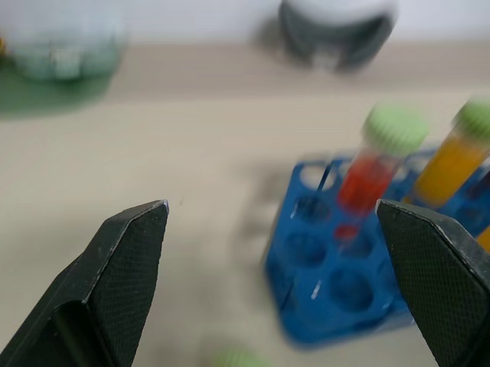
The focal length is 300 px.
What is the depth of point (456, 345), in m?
0.064
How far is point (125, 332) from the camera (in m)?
0.068
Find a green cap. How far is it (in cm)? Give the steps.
Position in the image: (393, 129)
Edges: (369, 115), (420, 144)
Apparent span = √((420 - 369)² + (144 - 115)²) = 59 px
Real span ≈ 3.5 cm
Depth = focal length · real span / apparent span = 300 · 3.5 / 59 = 17.8 cm
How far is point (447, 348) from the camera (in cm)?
6.7
